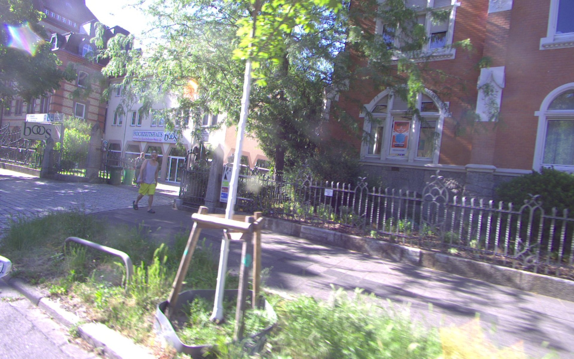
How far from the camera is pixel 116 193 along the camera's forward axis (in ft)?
38.8

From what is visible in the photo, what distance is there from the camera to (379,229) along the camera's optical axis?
24.5 feet

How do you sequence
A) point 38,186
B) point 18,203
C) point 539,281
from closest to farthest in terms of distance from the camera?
point 539,281 → point 18,203 → point 38,186

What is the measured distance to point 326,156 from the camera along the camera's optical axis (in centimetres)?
1259

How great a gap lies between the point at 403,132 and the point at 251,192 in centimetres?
672

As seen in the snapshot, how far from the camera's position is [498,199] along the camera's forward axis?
880 centimetres

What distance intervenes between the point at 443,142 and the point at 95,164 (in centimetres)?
1588

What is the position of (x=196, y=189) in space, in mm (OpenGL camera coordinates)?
(-2953, -67, -9527)

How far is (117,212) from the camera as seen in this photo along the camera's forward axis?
817cm

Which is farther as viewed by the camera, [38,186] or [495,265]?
[38,186]

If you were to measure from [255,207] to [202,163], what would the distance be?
335 centimetres

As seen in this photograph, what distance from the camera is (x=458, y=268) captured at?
214 inches

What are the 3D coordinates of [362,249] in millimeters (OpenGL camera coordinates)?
(1595, -1277, -6357)

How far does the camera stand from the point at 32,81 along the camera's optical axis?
13.7 m

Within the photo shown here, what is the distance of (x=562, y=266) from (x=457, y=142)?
235 inches

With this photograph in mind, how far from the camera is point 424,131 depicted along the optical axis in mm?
8541

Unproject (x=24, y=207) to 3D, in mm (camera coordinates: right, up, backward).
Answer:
(-6720, -488, -7501)

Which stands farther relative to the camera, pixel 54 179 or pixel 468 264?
pixel 54 179

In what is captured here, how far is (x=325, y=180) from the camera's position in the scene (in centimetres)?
1011

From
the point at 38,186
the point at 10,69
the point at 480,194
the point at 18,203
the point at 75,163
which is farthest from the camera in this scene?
the point at 75,163

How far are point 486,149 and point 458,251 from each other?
18.0 feet

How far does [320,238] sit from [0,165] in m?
22.0
